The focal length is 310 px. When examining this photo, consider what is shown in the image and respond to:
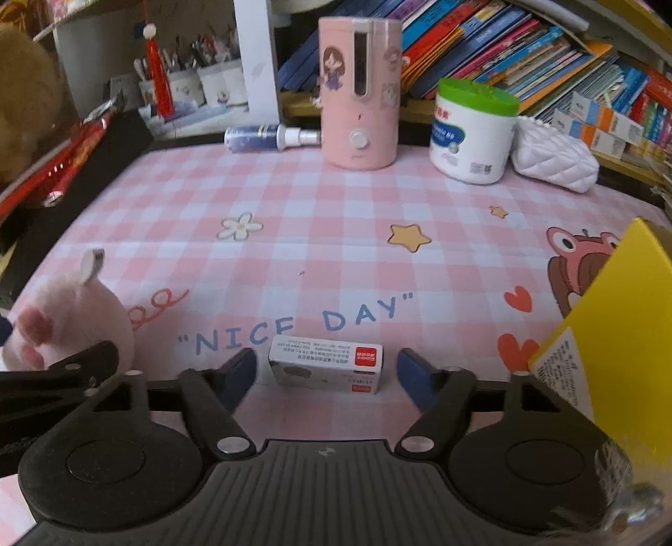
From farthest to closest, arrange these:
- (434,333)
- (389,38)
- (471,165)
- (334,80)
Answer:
(471,165) → (334,80) → (389,38) → (434,333)

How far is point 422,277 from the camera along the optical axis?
0.217 meters

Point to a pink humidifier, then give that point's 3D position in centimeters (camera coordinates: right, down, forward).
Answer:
(359, 93), at (3.3, -17.3, 25.5)

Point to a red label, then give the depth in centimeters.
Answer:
(365, 357), 14.5 centimeters

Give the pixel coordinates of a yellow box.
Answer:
(609,328)

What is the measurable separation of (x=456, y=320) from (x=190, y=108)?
1.870ft

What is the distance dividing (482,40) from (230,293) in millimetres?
463

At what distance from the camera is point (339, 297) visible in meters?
0.208

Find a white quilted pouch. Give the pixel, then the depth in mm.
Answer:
[555, 162], 278 mm

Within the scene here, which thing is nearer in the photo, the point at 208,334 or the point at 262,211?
the point at 208,334

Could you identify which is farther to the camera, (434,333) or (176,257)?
(176,257)

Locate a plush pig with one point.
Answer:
(72, 311)

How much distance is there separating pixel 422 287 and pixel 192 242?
190mm

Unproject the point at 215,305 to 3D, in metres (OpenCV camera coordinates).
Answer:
(-0.074, 0.018, 0.207)

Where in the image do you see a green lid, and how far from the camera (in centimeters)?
[479,98], 23.8 centimeters

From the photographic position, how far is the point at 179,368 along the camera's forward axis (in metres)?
0.174

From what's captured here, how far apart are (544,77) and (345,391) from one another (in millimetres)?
515

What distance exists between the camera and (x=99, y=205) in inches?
12.44

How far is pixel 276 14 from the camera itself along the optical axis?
11.36 inches

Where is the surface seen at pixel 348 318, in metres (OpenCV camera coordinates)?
(0.015, 0.025, 0.197)

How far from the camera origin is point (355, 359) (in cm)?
14.4

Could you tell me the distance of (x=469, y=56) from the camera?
1.078ft

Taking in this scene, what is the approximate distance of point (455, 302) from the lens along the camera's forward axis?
20.1 centimetres
